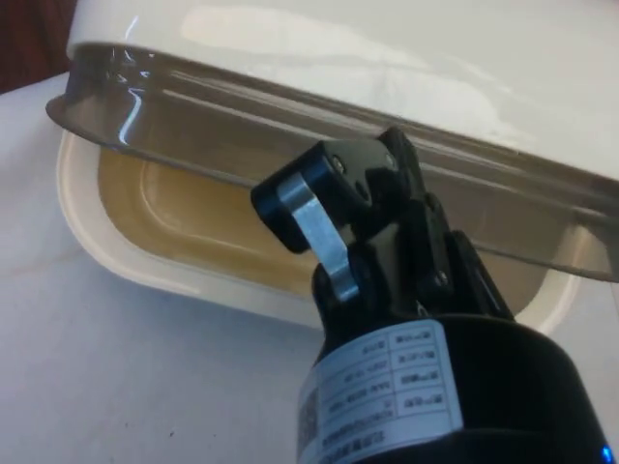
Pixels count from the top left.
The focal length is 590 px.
[request] Given 0.37 meters, is pixel column 293, row 439 nearer the camera than that? (yes/no)
[reply] no
[request] Given 0.3 meters, is pixel column 59, row 289 nearer the camera than that? (yes/no)
[reply] no
[request] Given 0.26 meters, is pixel column 576, row 316 nearer the camera than that? (yes/no)
[reply] no
[request] Given 0.3 meters, is pixel column 220, row 206 nearer the camera than that? (yes/no)
[reply] no
[request] Given 1 meter, is pixel column 76, row 252 nearer the camera than that? (yes/no)
[reply] yes
[request] Given 0.4 meters, is pixel column 122, row 320 nearer the camera than that? (yes/no)
[reply] no
